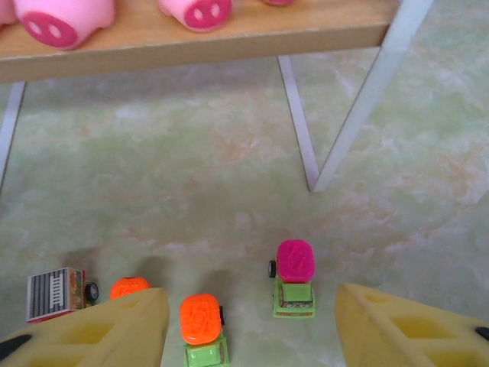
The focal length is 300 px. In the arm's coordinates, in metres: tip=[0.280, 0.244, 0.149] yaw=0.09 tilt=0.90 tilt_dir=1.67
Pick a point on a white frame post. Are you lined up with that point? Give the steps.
White frame post: pixel (409, 17)
Spot straight below the gripper: (255, 318)
Offset right in the picture ≈ 0.061 m
Offset up in the picture ≈ 0.093 m
Picture right, in the arm's axes = (cos(yaw), sin(yaw)) = (cos(0.09), sin(0.09)) = (0.996, 0.090)
Picture up, in the arm's axes = (-sin(yaw), cos(yaw)) = (-0.090, 0.996)
Move = offset right · picture right + offset up · picture up = 0.061 · (0.996, 0.090) + 0.093 · (-0.090, 0.996) = (0.052, 0.098) m
New position = tip + move = (0.280, 0.244) + (0.052, 0.098) = (0.332, 0.342) m
Distance to move = √(0.052² + 0.098²) = 0.111 m
Lined up (within 0.02 m)? 0.111 ≥ 0.02, so no
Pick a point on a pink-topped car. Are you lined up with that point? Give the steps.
Pink-topped car: pixel (294, 300)
Spot straight below the gripper: (255, 318)
Offset right in the picture ≈ 0.026 m
Offset up in the picture ≈ 0.010 m
Picture right, in the arm's axes = (cos(yaw), sin(yaw)) = (cos(0.09), sin(0.09)) = (0.996, 0.090)
Picture up, in the arm's axes = (-sin(yaw), cos(yaw)) = (-0.090, 0.996)
Move = offset right · picture right + offset up · picture up = 0.026 · (0.996, 0.090) + 0.010 · (-0.090, 0.996) = (0.025, 0.012) m
New position = tip + move = (0.280, 0.244) + (0.025, 0.012) = (0.305, 0.256) m
Distance to move = √(0.025² + 0.012²) = 0.028 m
Lined up (within 0.02 m)? 0.028 ≥ 0.02, so no
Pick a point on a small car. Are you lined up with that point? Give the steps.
Small car: pixel (201, 311)
Spot straight below the gripper: (255, 318)
Offset right in the picture ≈ -0.034 m
Offset up in the picture ≈ 0.003 m
Picture right, in the arm's axes = (cos(yaw), sin(yaw)) = (cos(0.09), sin(0.09)) = (0.996, 0.090)
Picture up, in the arm's axes = (-sin(yaw), cos(yaw)) = (-0.090, 0.996)
Move = offset right · picture right + offset up · picture up = -0.034 · (0.996, 0.090) + 0.003 · (-0.090, 0.996) = (-0.034, 0.000) m
New position = tip + move = (0.280, 0.244) + (-0.034, 0.000) = (0.246, 0.244) m
Distance to move = √((-0.034)² + 0.000²) = 0.034 m
Lined up (within 0.02 m)? 0.034 ≥ 0.02, so no
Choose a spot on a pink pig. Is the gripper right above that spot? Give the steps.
Pink pig: pixel (59, 23)
Spot straight below the gripper: (255, 318)
Offset right in the picture ≈ -0.061 m
Offset up in the picture ≈ 0.082 m
Picture right, in the arm's axes = (cos(yaw), sin(yaw)) = (cos(0.09), sin(0.09)) = (0.996, 0.090)
Picture up, in the arm's axes = (-sin(yaw), cos(yaw)) = (-0.090, 0.996)
Move = offset right · picture right + offset up · picture up = -0.061 · (0.996, 0.090) + 0.082 · (-0.090, 0.996) = (-0.068, 0.076) m
New position = tip + move = (0.280, 0.244) + (-0.068, 0.076) = (0.212, 0.320) m
Distance to move = √((-0.068)² + 0.076²) = 0.102 m
Lined up (within 0.02 m)? 0.102 ≥ 0.02, so no
